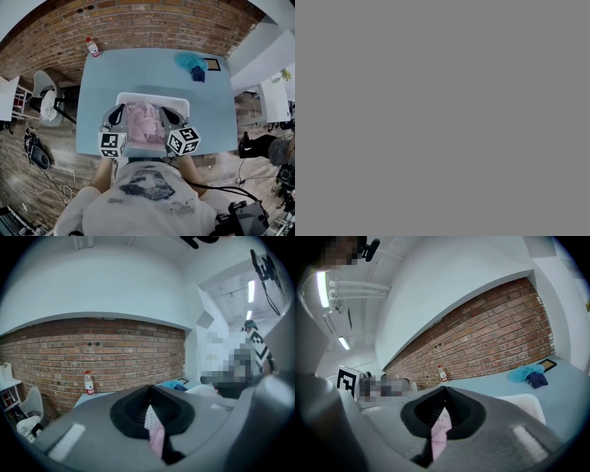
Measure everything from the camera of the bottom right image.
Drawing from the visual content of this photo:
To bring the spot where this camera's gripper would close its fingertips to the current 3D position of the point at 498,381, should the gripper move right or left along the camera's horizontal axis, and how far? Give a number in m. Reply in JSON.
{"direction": "right", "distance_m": 0.420}

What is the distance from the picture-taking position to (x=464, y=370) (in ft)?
2.278

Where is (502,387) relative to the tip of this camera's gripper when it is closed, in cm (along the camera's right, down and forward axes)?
(40.3, 18.0, 25.1)

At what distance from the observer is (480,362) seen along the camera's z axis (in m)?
0.590

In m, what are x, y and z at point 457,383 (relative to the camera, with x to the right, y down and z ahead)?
(0.143, 0.326, 0.682)

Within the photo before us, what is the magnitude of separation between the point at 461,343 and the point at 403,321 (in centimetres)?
84.4

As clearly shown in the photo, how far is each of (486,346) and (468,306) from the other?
38.2cm

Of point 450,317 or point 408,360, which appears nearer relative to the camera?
point 450,317

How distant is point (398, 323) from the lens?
930mm

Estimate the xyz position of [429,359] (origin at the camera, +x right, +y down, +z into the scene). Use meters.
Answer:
(-0.186, 0.092, 0.922)

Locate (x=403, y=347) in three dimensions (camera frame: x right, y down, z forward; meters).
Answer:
(-0.671, -0.086, 1.070)

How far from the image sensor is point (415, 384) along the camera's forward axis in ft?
3.504

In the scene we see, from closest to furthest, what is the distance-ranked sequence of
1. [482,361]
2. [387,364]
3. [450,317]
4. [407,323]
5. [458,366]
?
[482,361] < [450,317] < [458,366] < [407,323] < [387,364]

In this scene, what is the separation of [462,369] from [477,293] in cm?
68.8

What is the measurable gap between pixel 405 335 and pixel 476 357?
35.83 inches

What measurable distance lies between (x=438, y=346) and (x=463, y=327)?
340mm

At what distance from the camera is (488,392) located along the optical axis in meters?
0.392

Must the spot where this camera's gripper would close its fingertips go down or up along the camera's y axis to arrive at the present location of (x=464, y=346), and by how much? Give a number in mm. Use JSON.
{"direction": "up", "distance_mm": 110}

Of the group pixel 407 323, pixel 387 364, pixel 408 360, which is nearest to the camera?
pixel 407 323

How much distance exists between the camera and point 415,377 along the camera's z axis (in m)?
1.251

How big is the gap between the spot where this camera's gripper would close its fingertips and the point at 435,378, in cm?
91.1

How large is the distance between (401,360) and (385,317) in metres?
1.094

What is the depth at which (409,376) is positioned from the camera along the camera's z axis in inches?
55.24

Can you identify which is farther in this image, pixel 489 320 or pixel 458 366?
pixel 458 366

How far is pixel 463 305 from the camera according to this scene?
546mm

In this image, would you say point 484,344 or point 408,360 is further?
point 408,360

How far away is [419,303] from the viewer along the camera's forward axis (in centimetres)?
63.2
